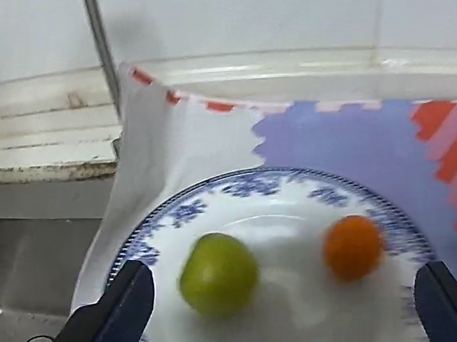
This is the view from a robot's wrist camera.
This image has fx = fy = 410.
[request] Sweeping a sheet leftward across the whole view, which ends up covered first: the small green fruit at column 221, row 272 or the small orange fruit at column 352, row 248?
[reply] the small orange fruit
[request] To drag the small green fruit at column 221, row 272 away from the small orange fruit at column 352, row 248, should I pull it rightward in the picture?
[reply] no
